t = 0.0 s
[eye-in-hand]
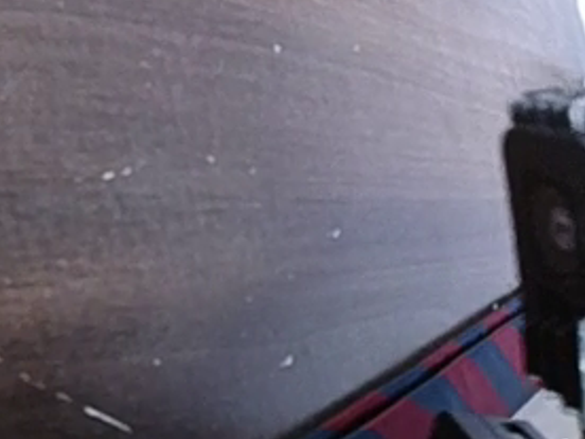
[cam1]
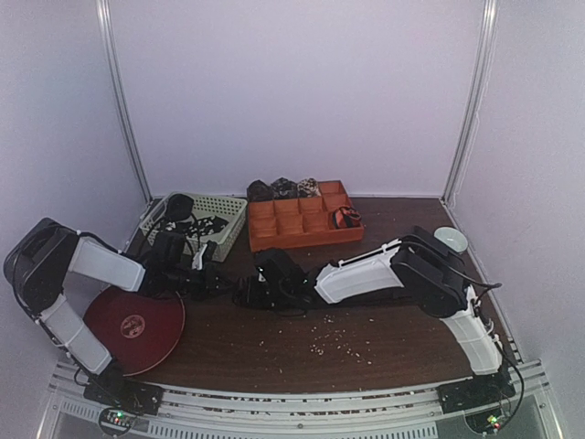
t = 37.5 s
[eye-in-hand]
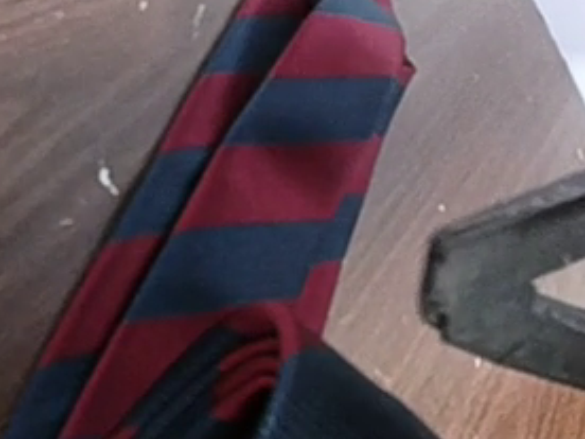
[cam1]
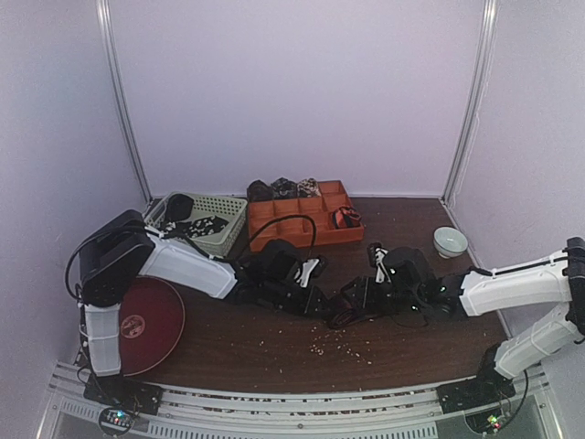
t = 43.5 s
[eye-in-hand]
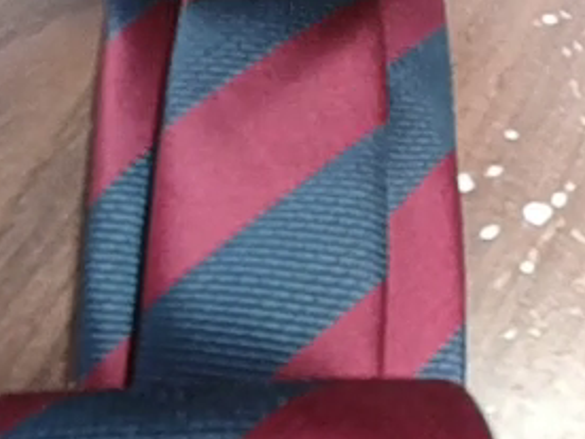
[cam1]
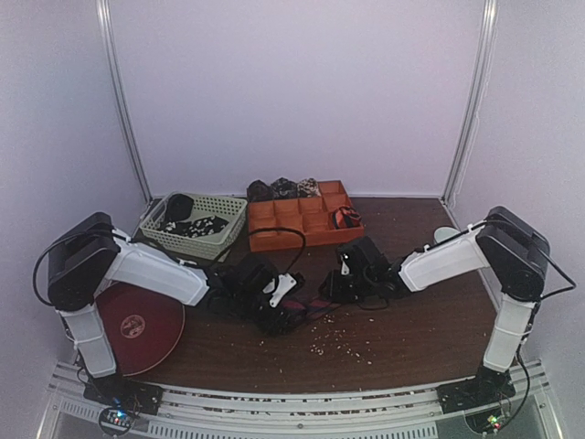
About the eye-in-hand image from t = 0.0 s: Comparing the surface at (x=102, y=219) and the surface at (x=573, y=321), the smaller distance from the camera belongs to the surface at (x=573, y=321).
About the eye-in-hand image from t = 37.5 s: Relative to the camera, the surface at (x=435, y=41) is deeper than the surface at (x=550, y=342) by 20 cm.
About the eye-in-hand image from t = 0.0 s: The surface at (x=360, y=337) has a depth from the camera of 22 cm.
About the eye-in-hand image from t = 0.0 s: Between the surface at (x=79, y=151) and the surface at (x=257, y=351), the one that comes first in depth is the surface at (x=79, y=151).
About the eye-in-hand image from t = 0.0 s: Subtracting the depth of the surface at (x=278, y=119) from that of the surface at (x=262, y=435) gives -3 cm.
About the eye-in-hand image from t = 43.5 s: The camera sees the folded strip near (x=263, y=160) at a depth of 11 cm.
